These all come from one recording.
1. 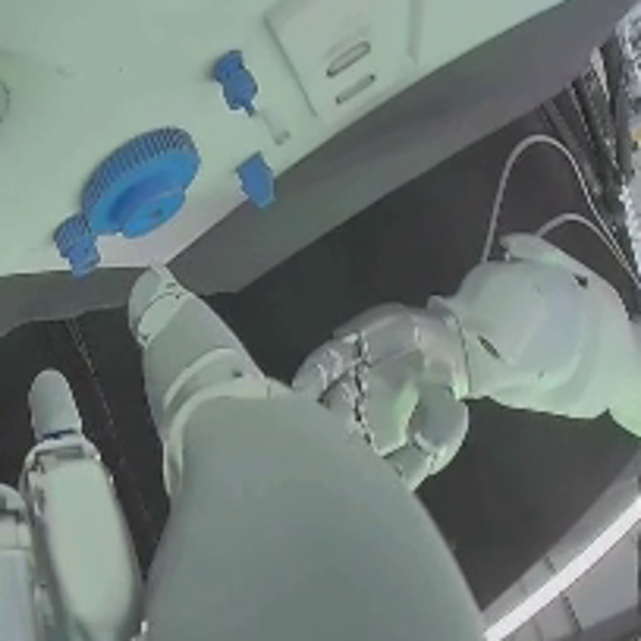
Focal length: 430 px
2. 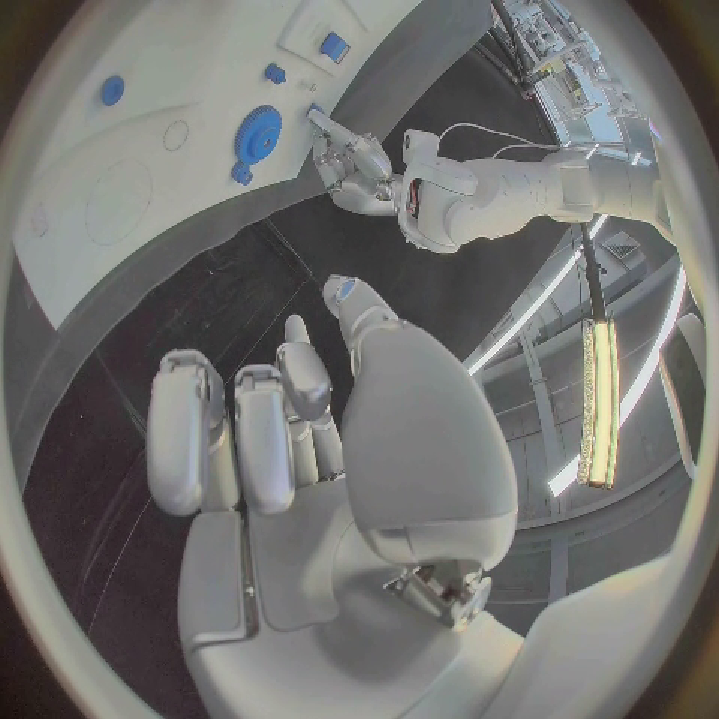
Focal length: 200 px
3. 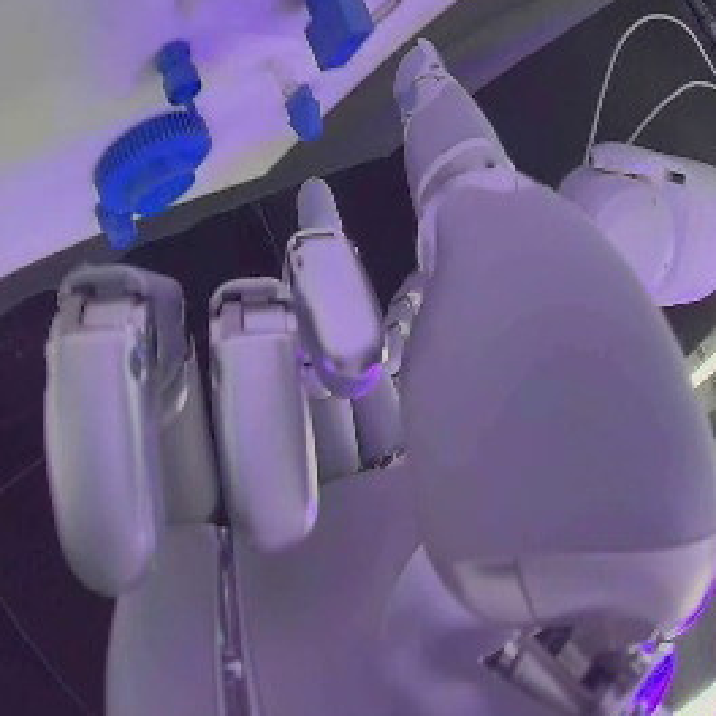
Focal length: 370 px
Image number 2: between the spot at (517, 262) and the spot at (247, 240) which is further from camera the spot at (517, 262)
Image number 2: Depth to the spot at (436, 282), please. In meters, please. approximately 1.001 meters
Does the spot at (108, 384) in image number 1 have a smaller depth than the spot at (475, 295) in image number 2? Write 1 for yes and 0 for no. 1
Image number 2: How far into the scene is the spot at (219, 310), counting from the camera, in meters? approximately 0.665 meters
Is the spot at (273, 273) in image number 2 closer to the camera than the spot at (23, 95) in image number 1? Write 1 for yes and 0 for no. 0
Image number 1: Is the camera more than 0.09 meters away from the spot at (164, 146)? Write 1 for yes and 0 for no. 1
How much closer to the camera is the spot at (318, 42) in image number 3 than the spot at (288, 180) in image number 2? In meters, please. 0.199 meters
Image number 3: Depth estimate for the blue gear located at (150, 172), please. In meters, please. approximately 0.147 meters
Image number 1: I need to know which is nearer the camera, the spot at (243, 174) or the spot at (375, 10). the spot at (375, 10)
